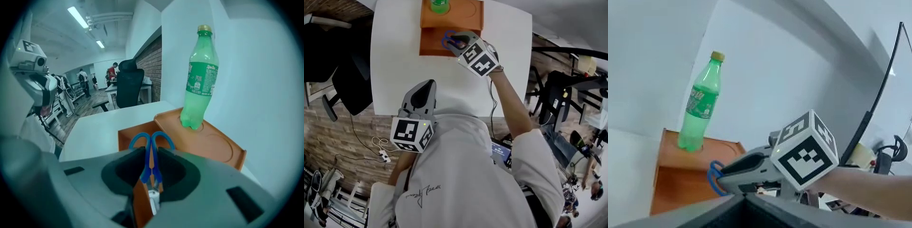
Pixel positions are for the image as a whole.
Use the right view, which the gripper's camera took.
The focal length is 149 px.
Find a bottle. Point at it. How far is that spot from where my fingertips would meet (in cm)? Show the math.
Where the fingertips would meet: pixel (750, 191), depth ≈ 11.0 cm
Bottle: pixel (700, 108), depth ≈ 31.5 cm
Ahead = object depth − fingertip depth = 31.5 − 11.0 = 20.5 cm
Right of the fingertips ≈ -9.2 cm
Down from the fingertips ≈ -8.4 cm
Straight-line distance = √(ahead² + right² + down²) = √(20.5² + (-9.2)² + (-8.4)²) = 24.0 cm
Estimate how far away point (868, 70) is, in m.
0.87
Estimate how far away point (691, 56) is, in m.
0.40
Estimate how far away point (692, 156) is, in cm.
34.3
